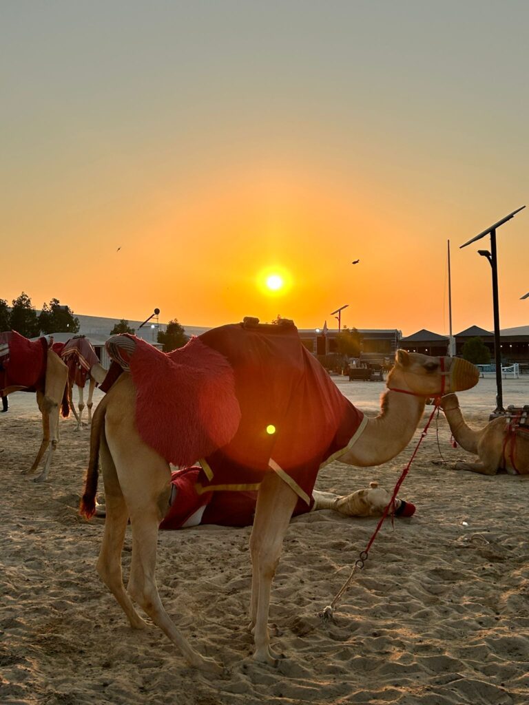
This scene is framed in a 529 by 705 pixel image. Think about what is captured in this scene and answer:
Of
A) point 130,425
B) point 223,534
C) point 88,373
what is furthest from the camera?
point 88,373

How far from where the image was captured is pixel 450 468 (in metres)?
9.55

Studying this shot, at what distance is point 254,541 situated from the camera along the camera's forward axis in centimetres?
380

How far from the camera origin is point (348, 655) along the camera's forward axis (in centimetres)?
353

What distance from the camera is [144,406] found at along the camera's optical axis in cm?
331

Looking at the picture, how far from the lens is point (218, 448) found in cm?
348

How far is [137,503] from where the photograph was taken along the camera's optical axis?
10.8ft

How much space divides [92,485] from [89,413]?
12210 mm

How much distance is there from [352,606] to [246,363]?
2023 millimetres

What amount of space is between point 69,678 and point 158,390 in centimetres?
164

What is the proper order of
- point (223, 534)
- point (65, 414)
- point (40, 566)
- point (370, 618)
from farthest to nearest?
point (65, 414) > point (223, 534) > point (40, 566) > point (370, 618)

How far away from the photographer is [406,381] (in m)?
4.05

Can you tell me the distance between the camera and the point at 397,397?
4.03 meters

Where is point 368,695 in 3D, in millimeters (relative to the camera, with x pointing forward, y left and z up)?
(3082, -554, -1830)

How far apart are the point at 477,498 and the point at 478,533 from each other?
70.1 inches

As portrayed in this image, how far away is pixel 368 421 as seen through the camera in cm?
398

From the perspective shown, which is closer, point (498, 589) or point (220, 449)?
point (220, 449)

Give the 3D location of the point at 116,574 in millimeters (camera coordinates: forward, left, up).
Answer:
(3643, 933, -1402)

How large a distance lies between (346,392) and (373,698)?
23251mm

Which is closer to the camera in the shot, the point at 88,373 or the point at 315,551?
the point at 315,551

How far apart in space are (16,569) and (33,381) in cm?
460

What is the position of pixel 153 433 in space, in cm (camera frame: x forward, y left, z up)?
(327, 63, -46)

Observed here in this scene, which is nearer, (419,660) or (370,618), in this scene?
(419,660)
